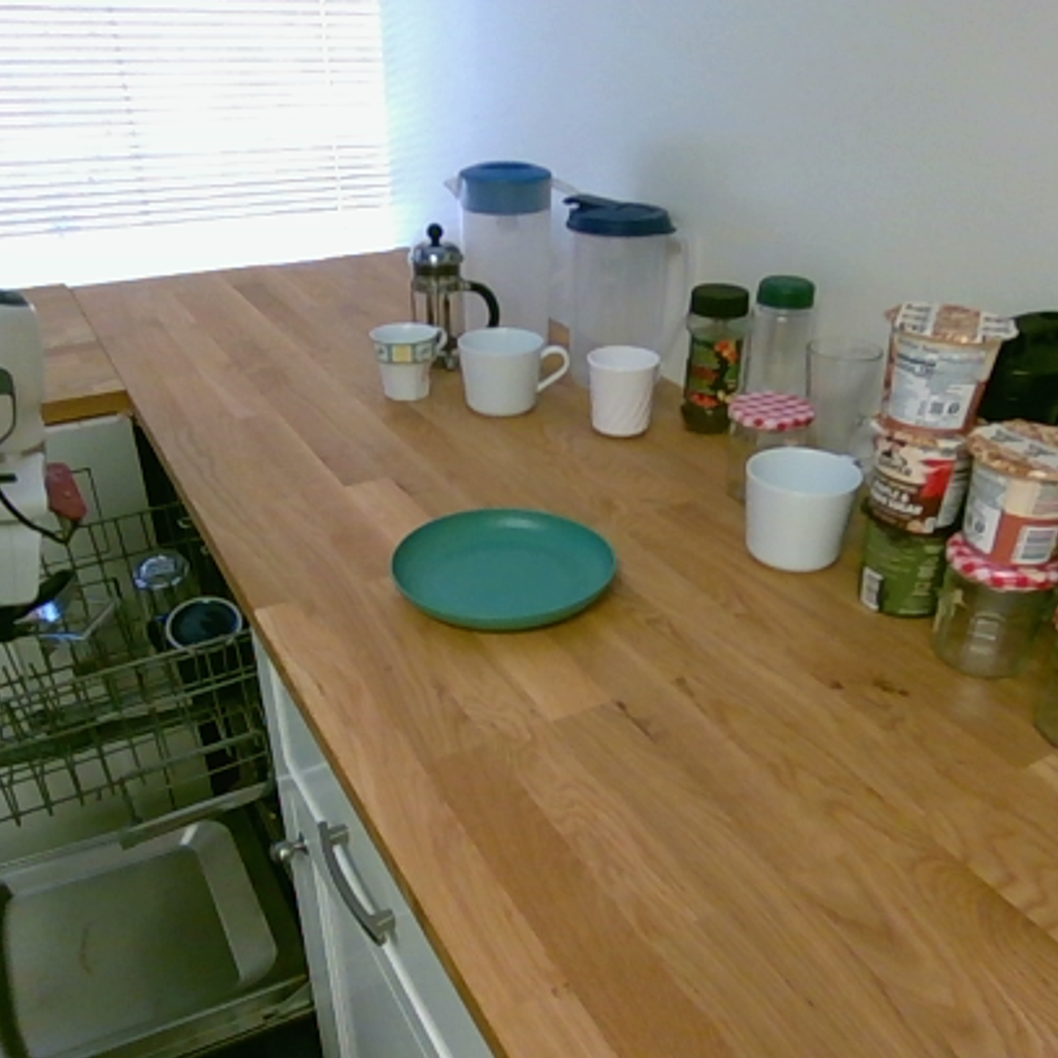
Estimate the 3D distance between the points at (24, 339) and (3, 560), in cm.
18.9
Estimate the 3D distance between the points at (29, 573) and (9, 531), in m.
0.040
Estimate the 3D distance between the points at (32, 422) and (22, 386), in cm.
4.1
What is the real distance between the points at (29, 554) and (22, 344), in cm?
17.9
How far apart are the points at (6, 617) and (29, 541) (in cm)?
15.2
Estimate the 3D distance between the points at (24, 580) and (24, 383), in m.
0.171
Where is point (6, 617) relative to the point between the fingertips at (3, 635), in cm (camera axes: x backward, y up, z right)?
2.4, 1.8, 1.5
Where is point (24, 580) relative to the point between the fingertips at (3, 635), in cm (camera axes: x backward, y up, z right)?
12.6, 5.0, 8.4
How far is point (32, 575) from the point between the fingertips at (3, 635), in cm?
16.3
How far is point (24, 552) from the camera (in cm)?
87.7
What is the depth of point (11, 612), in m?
0.988
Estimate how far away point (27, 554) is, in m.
0.879
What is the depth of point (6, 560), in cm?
87.1
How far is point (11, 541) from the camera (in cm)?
87.0
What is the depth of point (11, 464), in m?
0.881
